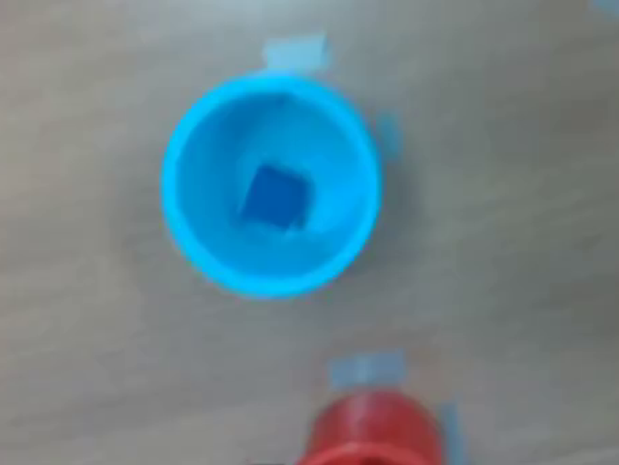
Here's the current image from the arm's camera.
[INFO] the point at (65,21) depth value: 17.2 inches
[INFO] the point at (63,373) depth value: 19.6 inches
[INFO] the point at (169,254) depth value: 18.4 inches
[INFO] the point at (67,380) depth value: 19.6 inches
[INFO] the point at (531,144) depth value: 16.7 inches
